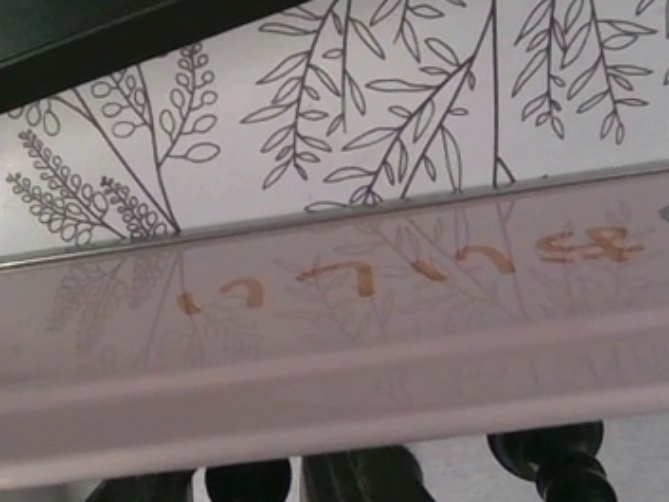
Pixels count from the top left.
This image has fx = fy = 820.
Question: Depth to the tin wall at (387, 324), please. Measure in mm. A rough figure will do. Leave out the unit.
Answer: 84

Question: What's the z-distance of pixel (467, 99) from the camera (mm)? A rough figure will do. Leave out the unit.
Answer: 113

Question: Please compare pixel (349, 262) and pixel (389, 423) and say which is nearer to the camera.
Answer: pixel (389, 423)

